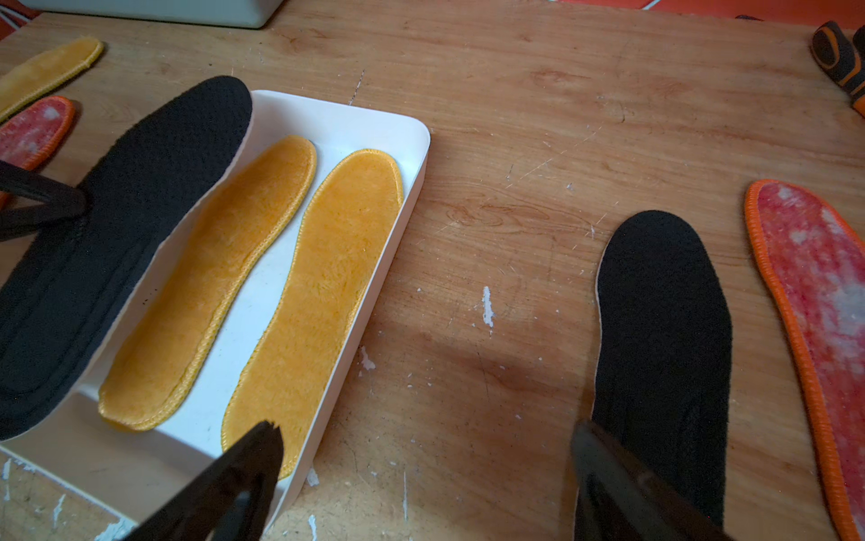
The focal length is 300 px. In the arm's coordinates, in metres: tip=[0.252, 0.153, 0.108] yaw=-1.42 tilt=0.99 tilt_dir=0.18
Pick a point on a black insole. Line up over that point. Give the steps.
Black insole: at (662, 378)
Going straight down, the gripper lands at: (432, 444)
Error right in the picture: about 0.140 m
Error up in the picture: about 0.033 m
Picture right, in the arm's axes = (cos(yaw), sin(yaw)) = (cos(-1.42), sin(-1.42)) = (0.150, -0.989)
Picture up, in the arm's axes = (-sin(yaw), cos(yaw)) = (0.989, 0.150)
Move = error right * picture right + error up * picture up = 0.140 * (0.150, -0.989) + 0.033 * (0.989, 0.150) = (0.054, -0.134) m
Goal = tip + move = (0.252, 0.153) + (0.054, -0.134) = (0.306, 0.019) m
Length of the move = sqrt(0.054^2 + (-0.134)^2) = 0.144 m
Lined up already (within 0.02 m)? 0.144 >= 0.02, so no
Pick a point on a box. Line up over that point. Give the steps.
Box: at (127, 470)
Going straight down, the gripper lands at: (432, 444)
Error right in the picture: about -0.167 m
Error up in the picture: about -0.013 m
Picture right, in the arm's axes = (cos(yaw), sin(yaw)) = (cos(-1.42), sin(-1.42)) = (0.150, -0.989)
Picture up, in the arm's axes = (-sin(yaw), cos(yaw)) = (0.989, 0.150)
Move = error right * picture right + error up * picture up = -0.167 * (0.150, -0.989) + (-0.013) * (0.989, 0.150) = (-0.038, 0.163) m
Goal = tip + move = (0.252, 0.153) + (-0.038, 0.163) = (0.214, 0.316) m
Length of the move = sqrt((-0.038)^2 + 0.163^2) = 0.167 m
Lined up already (within 0.02 m)? 0.167 >= 0.02, so no
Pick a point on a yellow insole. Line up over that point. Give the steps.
Yellow insole: at (253, 205)
Going straight down, the gripper lands at: (432, 444)
Error right in the picture: about -0.147 m
Error up in the picture: about 0.160 m
Picture right, in the arm's axes = (cos(yaw), sin(yaw)) = (cos(-1.42), sin(-1.42)) = (0.150, -0.989)
Picture up, in the arm's axes = (-sin(yaw), cos(yaw)) = (0.989, 0.150)
Move = error right * picture right + error up * picture up = -0.147 * (0.150, -0.989) + 0.160 * (0.989, 0.150) = (0.136, 0.169) m
Goal = tip + move = (0.252, 0.153) + (0.136, 0.169) = (0.388, 0.322) m
Length of the move = sqrt(0.136^2 + 0.169^2) = 0.217 m
Lined up already (within 0.02 m)? 0.217 >= 0.02, so no
